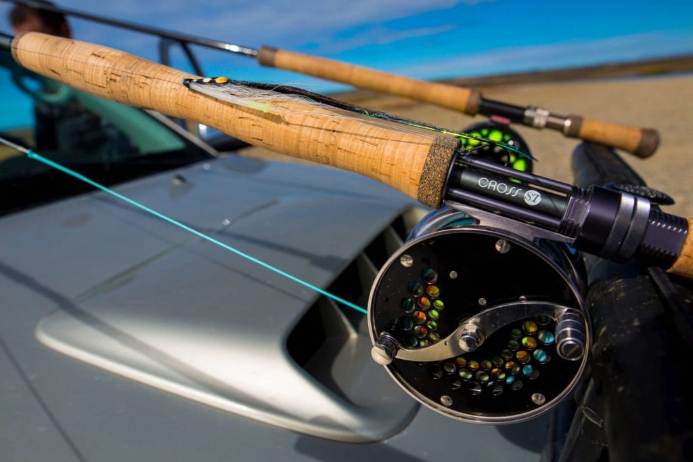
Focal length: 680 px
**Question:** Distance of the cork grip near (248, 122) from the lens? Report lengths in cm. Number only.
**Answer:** 36.9

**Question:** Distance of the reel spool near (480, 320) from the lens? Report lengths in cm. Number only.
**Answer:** 32.0

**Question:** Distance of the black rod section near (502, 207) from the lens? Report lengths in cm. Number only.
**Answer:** 30.5

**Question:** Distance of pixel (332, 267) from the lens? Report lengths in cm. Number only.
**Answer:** 51.7

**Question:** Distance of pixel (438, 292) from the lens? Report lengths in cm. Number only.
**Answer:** 33.7

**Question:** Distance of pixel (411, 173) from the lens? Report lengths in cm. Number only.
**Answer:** 32.7

